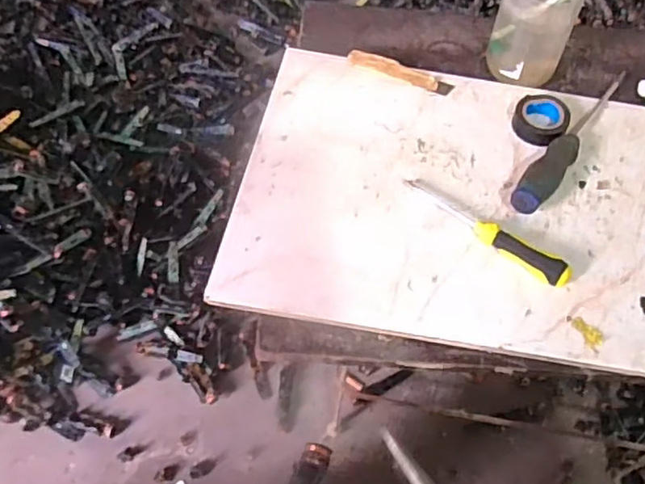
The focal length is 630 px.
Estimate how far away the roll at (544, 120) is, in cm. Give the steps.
Edge pixels: (511, 120), (569, 120)
Physical size parallel to the image plane: about 5.6 cm
Apparent size = 569 - 511 = 58 px
Distance from the camera = focal length * physical size / apparent size = 630 * 5.6 / 58 = 60.8 cm
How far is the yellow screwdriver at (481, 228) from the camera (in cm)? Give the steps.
Edge pixels: (405, 183), (571, 275)
Physical size parallel to the image plane: about 16.1 cm
Apparent size = sqrt((571 - 405)^2 + (275 - 183)^2) = 190 px
Distance from the camera = focal length * physical size / apparent size = 630 * 16.1 / 190 = 53.4 cm
